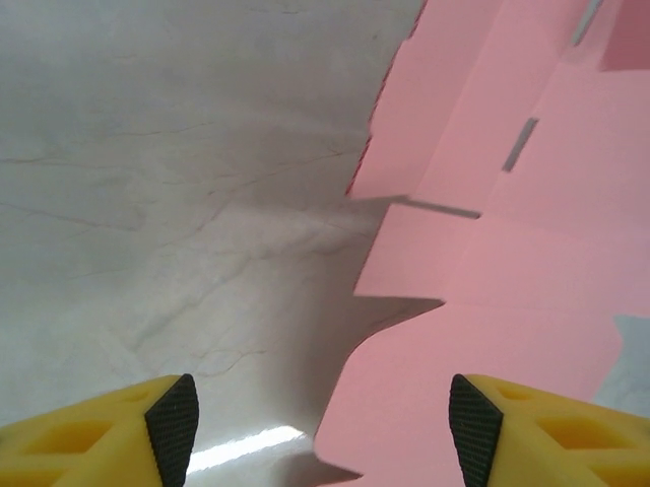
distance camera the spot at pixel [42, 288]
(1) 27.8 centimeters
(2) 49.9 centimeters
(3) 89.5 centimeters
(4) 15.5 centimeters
4
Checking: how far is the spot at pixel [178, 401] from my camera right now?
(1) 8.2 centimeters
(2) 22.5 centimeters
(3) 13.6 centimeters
1
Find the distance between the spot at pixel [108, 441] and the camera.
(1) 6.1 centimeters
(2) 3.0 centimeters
1
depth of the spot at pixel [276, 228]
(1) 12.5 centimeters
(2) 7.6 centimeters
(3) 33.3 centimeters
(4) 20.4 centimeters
4
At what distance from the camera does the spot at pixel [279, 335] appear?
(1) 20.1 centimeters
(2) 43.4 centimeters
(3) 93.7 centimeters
1
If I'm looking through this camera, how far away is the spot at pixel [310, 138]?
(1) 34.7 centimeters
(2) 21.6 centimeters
2
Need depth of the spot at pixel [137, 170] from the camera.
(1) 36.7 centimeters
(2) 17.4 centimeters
2
